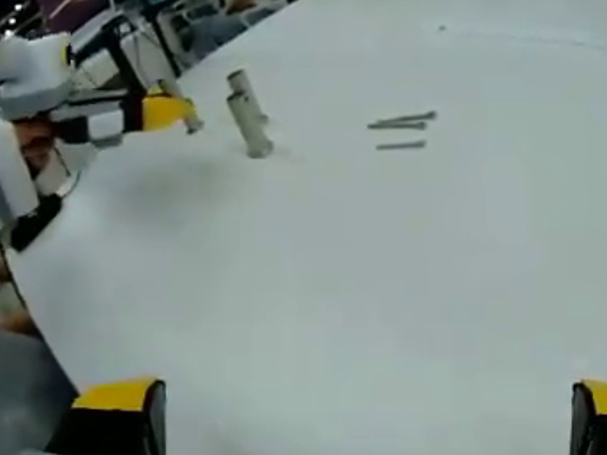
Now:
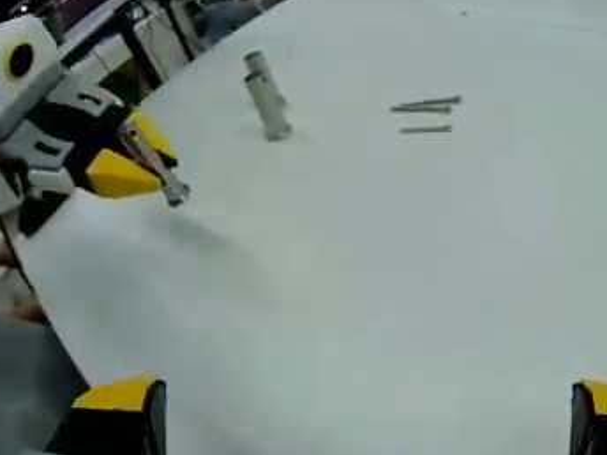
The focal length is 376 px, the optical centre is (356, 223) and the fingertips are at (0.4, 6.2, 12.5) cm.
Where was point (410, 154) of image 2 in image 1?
[390, 169]
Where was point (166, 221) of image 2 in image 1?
[154, 236]
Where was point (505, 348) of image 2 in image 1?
[491, 355]
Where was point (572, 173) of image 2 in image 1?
[547, 184]
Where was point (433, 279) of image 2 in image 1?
[411, 289]
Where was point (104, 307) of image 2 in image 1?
[96, 319]
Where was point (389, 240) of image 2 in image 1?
[367, 253]
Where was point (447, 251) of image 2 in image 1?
[423, 262]
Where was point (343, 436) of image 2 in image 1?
[330, 441]
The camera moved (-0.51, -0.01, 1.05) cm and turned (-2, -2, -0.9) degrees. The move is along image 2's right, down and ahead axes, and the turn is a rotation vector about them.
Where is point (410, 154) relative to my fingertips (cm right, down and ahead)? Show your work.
In image 1: (390, 169)
Lens distortion: small
Corrected for the turn = (390, 169) rotated by (2, 2, 0.9) degrees = (404, 156)
Disparity in x = 404 - 410 = -6 px, too small to triangulate
Depth by eye ~ 27.3 cm
Right of the camera = (x - centre x) * depth / focal length = (410 - 356) * 27.3 / 376 = 3.9 cm
Down from the camera = (y - centre y) * depth / focal length = (154 - 223) * 27.3 / 376 = -5.0 cm
From the fingertips = (right, down, depth) - fingertips = (3.9, -5.0, 27.3) - (0.4, 6.2, 12.5) = (3.5, -11.2, 14.8) cm
Between the fingers? no
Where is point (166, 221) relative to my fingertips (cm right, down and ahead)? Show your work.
In image 1: (154, 236)
Lens distortion: too large to triangulate
Depth by eye ~ 29.9 cm
Right of the camera ~ -16.6 cm
Down from the camera ~ -0.2 cm
From the fingertips = (right, down, depth) - fingertips = (-16.6, -0.2, 29.9) - (0.4, 6.2, 12.5) = (-17.0, -6.4, 17.4) cm
Between the fingers? no
